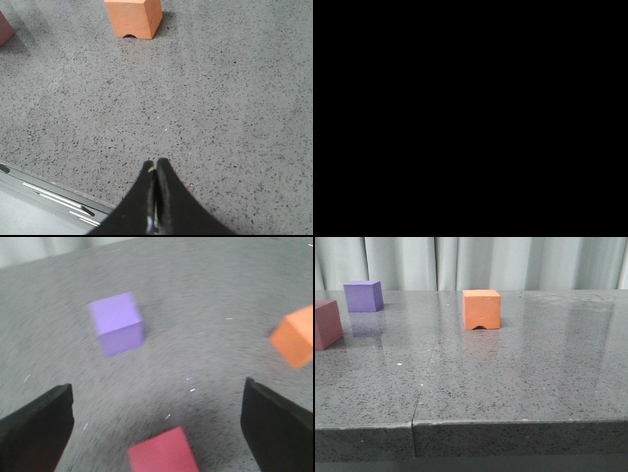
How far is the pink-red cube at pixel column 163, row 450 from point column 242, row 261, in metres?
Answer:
0.409
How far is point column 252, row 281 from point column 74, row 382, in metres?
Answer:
0.367
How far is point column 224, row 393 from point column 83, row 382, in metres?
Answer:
0.203
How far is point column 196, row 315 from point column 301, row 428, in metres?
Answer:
0.359
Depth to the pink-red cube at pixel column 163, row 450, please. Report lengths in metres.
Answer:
0.244
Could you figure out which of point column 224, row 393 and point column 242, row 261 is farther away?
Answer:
point column 242, row 261
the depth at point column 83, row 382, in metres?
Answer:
0.352
